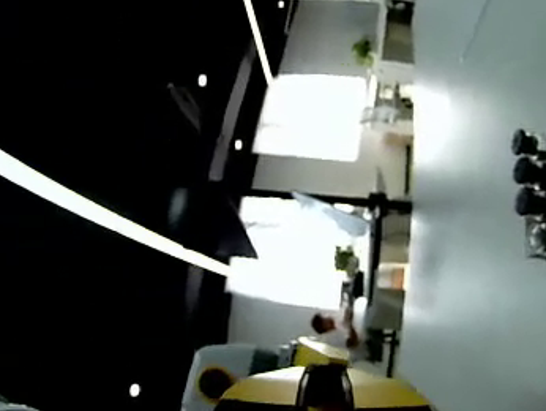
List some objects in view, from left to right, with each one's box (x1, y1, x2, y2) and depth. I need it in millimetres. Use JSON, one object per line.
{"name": "green potted plant", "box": [352, 36, 374, 68], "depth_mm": 4118}
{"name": "black knob", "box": [511, 130, 538, 155], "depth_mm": 194}

